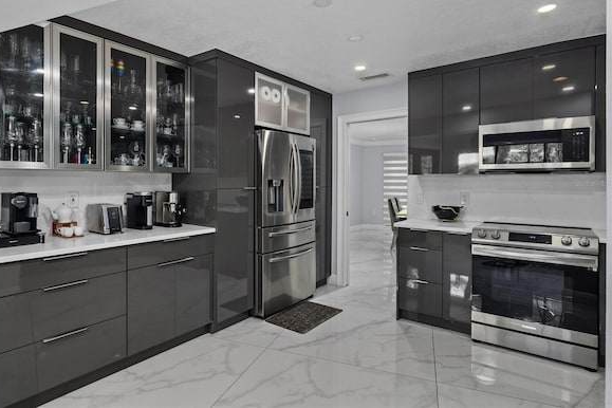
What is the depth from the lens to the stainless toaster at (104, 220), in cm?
283.8
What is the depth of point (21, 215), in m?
2.369
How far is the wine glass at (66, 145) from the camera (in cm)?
256.2
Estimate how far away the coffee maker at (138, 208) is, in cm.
305.1
